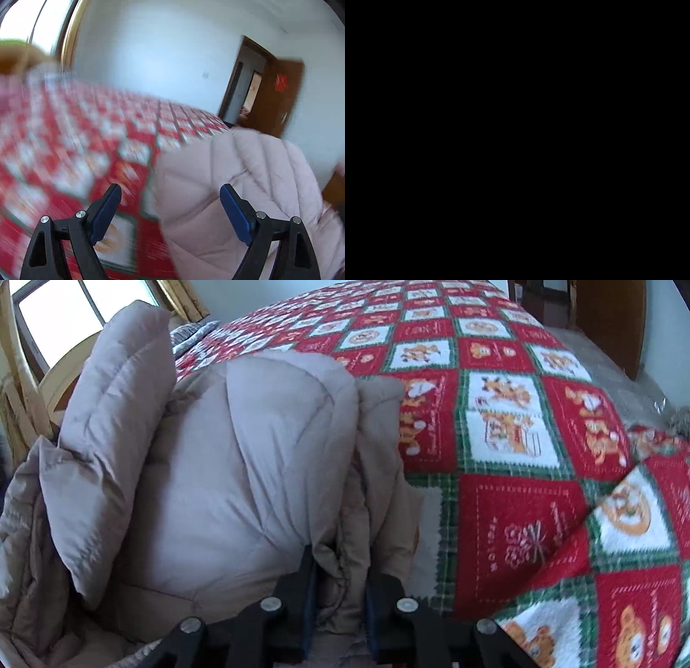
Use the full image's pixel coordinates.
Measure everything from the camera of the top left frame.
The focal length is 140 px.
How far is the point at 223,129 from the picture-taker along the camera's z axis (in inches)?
33.44

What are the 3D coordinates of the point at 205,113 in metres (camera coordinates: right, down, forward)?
(0.281, -0.234, 1.179)

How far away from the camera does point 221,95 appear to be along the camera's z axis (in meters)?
2.13

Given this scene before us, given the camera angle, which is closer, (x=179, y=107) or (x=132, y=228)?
(x=132, y=228)

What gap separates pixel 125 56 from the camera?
1.71 m

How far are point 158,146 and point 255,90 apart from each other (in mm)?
4214

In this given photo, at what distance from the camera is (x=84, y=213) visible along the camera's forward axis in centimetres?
6.4

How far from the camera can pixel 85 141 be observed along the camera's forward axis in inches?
12.99

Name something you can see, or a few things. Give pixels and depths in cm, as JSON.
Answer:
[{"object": "brown door", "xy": [277, 96], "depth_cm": 180.3}]

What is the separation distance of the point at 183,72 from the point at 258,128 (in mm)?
1598

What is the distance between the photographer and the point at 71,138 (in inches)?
12.66

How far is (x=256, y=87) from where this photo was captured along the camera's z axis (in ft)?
11.32

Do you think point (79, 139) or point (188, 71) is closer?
point (79, 139)

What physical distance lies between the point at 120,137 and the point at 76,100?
1.488 ft

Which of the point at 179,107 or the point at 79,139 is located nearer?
the point at 79,139

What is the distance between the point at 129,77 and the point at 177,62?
0.73 meters

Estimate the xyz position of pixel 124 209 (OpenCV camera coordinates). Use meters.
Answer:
(-0.078, 0.112, 0.200)

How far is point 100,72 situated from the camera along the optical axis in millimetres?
1745
